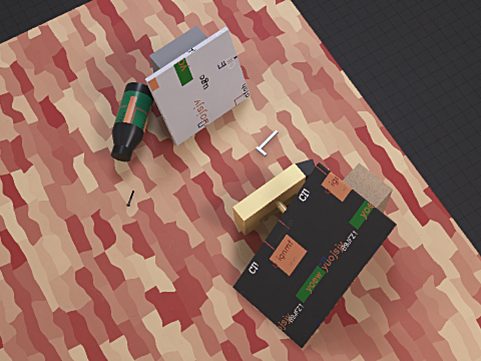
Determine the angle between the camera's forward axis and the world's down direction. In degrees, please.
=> 23
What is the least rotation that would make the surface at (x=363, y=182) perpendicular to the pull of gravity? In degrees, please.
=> 0
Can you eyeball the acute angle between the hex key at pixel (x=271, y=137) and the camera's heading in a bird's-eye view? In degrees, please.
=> 47
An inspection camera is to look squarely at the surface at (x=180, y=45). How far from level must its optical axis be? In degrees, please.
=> 90
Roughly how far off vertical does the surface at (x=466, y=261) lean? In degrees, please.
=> 90
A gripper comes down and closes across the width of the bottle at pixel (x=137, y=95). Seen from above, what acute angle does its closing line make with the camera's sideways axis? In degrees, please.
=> 16
